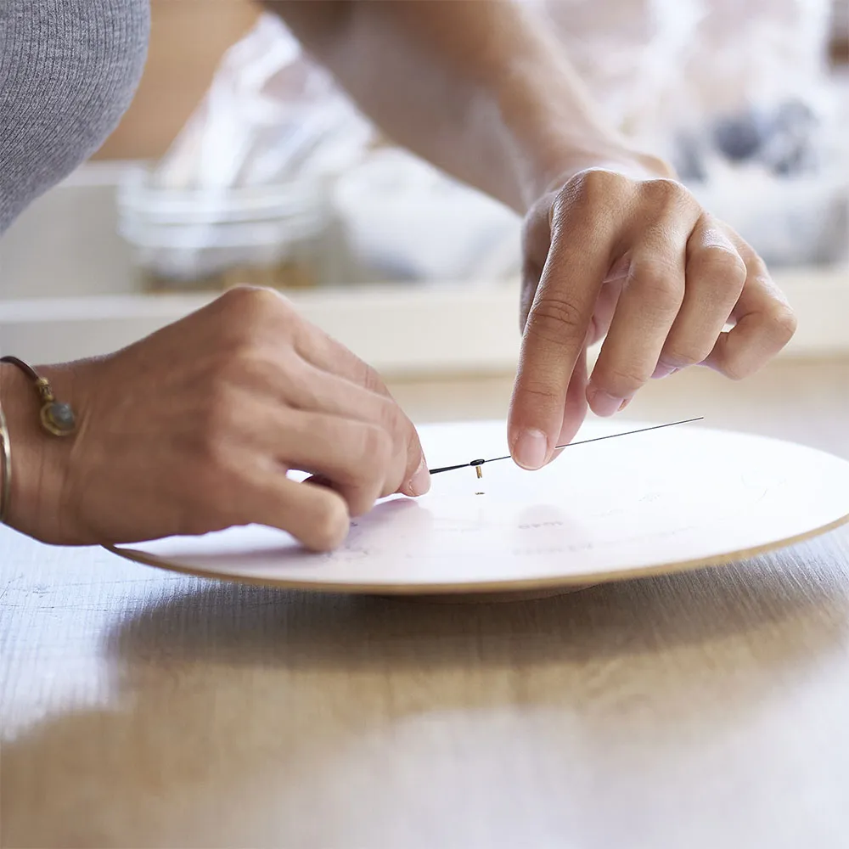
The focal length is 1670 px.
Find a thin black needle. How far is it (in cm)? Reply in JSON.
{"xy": [572, 444], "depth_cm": 50.9}
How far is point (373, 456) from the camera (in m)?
0.428
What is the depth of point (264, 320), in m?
0.430
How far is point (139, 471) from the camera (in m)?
0.416
